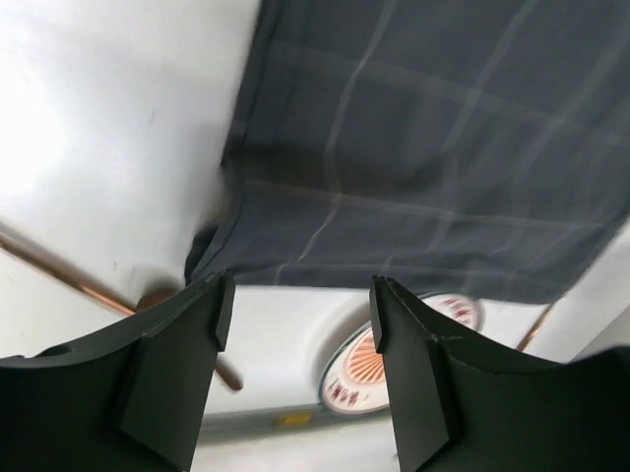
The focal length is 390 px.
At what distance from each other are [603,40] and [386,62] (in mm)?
178

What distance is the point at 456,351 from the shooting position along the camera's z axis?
7.6 centimetres

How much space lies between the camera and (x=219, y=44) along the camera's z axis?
18.5 centimetres

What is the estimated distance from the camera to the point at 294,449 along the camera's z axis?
1.556 ft

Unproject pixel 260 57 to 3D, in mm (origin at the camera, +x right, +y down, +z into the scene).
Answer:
(-28, -93, 195)

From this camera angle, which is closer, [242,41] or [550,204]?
[242,41]

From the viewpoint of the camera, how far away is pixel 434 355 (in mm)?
77

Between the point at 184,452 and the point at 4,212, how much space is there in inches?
6.54

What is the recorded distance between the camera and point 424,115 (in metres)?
0.25

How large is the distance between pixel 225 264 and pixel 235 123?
0.09 meters

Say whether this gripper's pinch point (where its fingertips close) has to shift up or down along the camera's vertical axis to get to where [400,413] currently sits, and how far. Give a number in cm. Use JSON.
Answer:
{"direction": "down", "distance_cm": 3.2}

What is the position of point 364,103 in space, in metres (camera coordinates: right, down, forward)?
(0.030, -0.081, 0.230)

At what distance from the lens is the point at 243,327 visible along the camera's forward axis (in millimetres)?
315

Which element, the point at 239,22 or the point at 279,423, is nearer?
the point at 239,22

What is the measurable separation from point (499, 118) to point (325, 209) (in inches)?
5.72

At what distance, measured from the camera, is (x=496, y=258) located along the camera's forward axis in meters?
0.39

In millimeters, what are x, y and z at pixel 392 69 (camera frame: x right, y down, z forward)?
(45, -99, 224)

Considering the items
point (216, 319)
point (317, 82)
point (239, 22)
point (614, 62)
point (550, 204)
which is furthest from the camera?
point (550, 204)

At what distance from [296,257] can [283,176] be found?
0.231 feet

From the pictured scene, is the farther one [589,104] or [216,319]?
[589,104]

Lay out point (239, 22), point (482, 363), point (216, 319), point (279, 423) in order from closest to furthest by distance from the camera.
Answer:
point (482, 363), point (216, 319), point (239, 22), point (279, 423)

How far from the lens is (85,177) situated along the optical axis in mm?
198

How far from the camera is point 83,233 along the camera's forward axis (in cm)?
21.6

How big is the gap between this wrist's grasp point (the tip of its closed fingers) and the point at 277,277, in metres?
0.14

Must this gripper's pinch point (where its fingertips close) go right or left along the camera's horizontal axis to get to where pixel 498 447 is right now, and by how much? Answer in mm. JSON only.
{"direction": "right", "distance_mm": 33}

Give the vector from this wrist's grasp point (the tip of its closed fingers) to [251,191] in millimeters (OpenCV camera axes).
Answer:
(-31, -45, 78)

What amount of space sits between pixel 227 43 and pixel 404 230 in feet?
0.61
